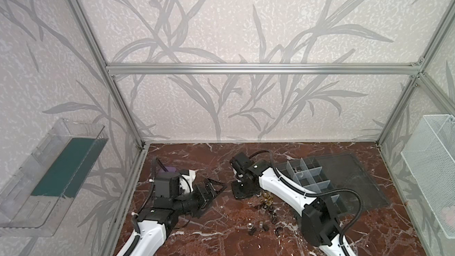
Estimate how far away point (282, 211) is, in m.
1.01
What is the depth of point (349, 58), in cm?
96.9
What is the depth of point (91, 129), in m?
0.90
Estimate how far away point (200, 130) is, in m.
1.24
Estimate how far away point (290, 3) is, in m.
0.82
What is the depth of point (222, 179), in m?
1.10
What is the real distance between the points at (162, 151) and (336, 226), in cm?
87.7
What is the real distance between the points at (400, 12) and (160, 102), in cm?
95.9
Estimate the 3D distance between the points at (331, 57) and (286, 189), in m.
0.58
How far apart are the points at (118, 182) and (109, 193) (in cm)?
7.9
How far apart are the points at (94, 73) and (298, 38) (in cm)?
75.7
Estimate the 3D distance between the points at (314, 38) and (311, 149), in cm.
49.7
